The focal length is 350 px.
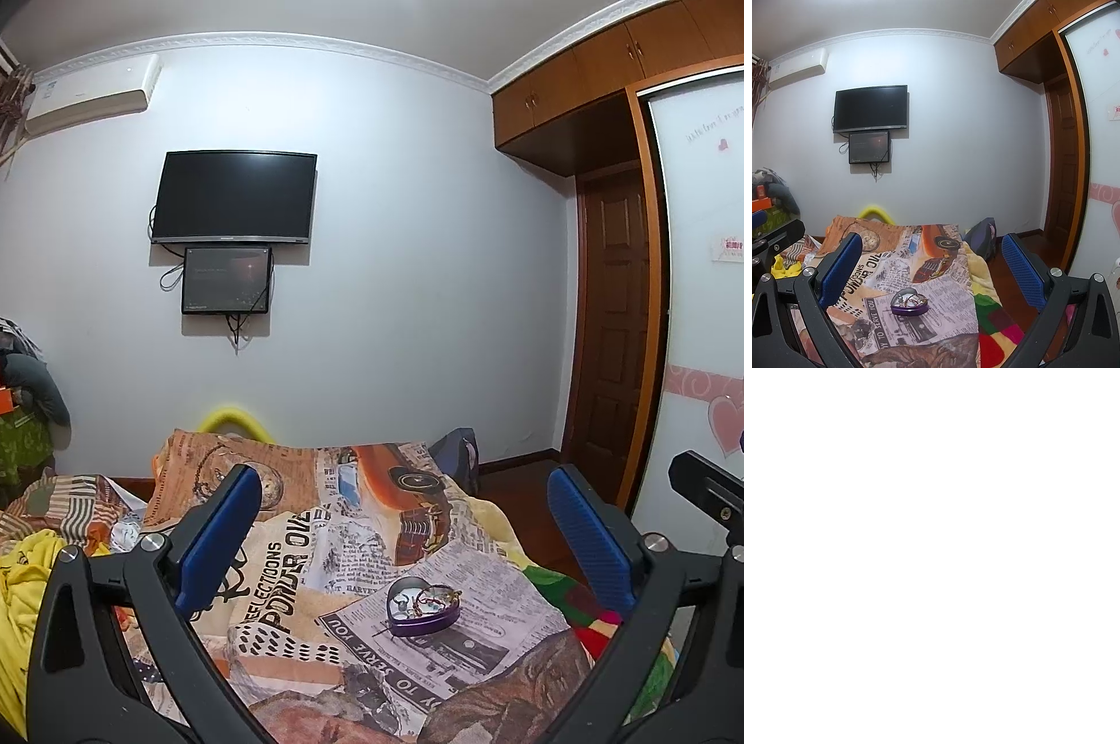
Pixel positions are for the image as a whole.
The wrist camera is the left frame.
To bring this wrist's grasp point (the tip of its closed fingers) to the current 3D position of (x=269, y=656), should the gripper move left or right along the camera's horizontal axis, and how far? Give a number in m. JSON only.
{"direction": "left", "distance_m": 0.136}

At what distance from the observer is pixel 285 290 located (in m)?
1.521

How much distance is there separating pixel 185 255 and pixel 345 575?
4.490 feet

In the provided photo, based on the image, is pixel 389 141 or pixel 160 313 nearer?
pixel 160 313

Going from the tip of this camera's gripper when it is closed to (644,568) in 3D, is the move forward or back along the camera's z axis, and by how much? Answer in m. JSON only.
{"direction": "back", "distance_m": 0.073}

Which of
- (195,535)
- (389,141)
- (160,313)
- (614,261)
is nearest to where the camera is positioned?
(195,535)

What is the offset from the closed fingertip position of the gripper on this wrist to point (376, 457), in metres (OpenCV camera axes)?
(0.000, 0.212, 0.868)

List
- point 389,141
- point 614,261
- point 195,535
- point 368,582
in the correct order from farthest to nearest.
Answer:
point 614,261 → point 389,141 → point 368,582 → point 195,535

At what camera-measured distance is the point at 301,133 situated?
4.582 feet

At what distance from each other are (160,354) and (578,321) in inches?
93.88

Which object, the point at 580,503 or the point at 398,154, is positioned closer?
the point at 580,503

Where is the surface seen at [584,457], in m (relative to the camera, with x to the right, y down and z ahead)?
(1.366, 0.561, 1.934)

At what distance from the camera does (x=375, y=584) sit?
0.471 m

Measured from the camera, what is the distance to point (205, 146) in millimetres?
1271

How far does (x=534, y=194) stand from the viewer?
185.4 centimetres

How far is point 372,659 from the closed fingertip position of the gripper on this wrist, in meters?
0.358

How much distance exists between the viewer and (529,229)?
1.882m

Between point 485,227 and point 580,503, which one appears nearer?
point 580,503

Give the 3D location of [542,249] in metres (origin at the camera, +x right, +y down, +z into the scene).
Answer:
(1.055, -0.775, 1.934)

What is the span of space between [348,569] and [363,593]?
0.170ft

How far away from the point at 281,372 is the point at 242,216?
72.1 cm

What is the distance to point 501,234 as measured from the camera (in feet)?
5.977

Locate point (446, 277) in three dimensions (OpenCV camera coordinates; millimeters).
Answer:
(381, -488, 1758)

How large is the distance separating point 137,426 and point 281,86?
5.916ft

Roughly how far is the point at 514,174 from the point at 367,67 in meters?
1.108

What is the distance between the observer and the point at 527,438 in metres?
2.149

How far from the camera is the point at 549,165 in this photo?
177.1 cm
